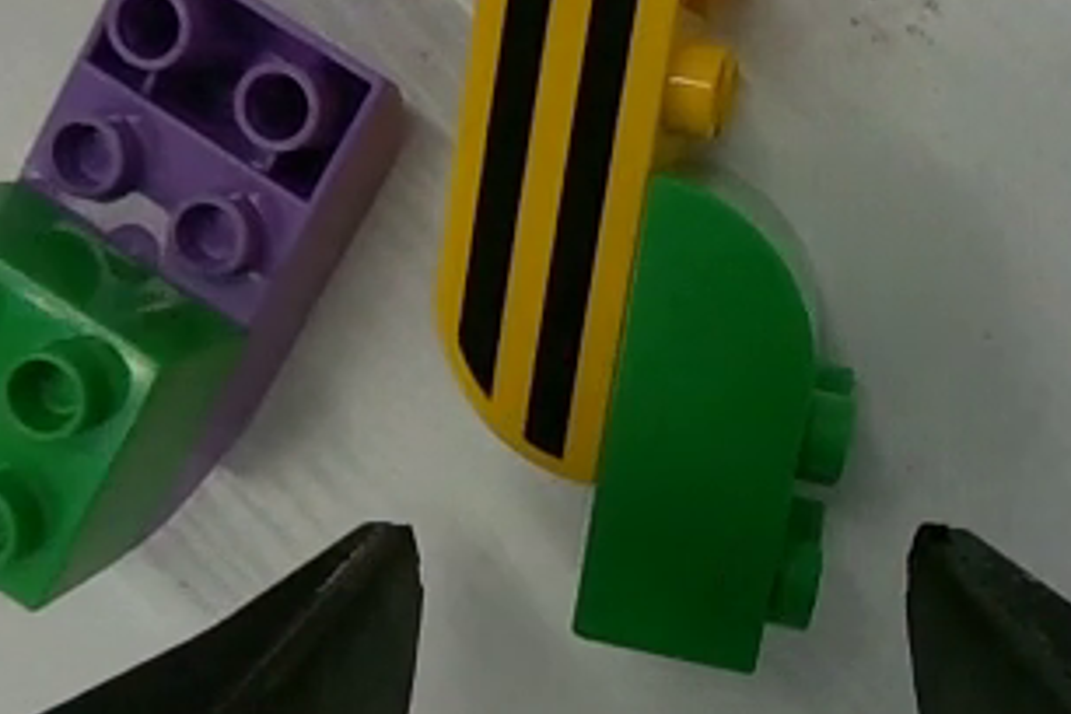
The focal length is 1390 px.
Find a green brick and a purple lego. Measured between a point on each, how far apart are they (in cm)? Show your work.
Green brick: pixel (12, 400), depth ≈ 13.2 cm
Purple lego: pixel (215, 138), depth ≈ 14.6 cm
Difference in the image plane ≈ 3.1 cm
Depth difference = 14.6 - 13.2 = 1.4 cm
Distance = √(difference in the image plane² + depth difference²) = √(3.1² + 1.4²) = 3.4 cm
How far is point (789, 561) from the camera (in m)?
0.139
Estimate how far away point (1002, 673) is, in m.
0.105
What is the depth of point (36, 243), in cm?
13.9
